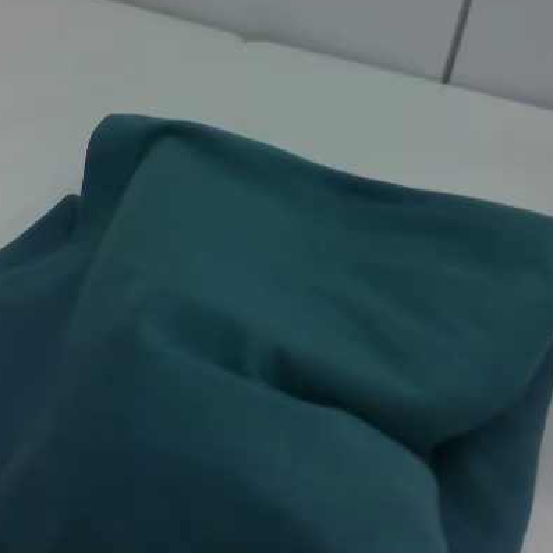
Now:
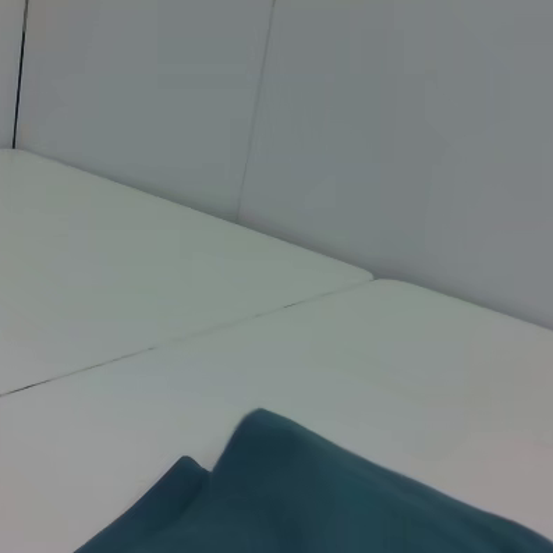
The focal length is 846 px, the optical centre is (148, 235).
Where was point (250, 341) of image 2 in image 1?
[121, 107]
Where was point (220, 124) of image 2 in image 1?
out of view
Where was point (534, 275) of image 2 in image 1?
[397, 21]
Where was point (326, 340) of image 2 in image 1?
[198, 100]
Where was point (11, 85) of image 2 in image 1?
out of view
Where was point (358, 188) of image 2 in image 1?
out of view
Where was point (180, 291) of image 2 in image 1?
[45, 65]
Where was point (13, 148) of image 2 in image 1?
out of view
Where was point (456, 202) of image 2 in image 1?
out of view
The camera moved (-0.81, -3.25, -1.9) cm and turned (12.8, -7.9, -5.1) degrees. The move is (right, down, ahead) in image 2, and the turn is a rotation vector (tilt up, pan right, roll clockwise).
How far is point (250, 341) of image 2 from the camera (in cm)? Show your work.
Same point in image 1: (121, 107)
Lens distortion: small
Corrected for the turn = (121, 107) rotated by (-12.8, 7.9, 5.1) degrees = (241, 300)
Disparity in y = 300 - 341 = -41 px
Pixels from centre = 300 - 235 = 65 px
Depth = (focal length * move down - pixels from centre * move ahead) / disparity = (846 * (-3.25) - 65 * (-1.9)) / (-41) = (-2749.5 - (-123.5)) / (-41) = -2626 / (-41) = 64.0 cm
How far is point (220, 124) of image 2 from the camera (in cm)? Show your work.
Same point in image 1: out of view, so can't triangulate
Depth ≈ 98.7 cm
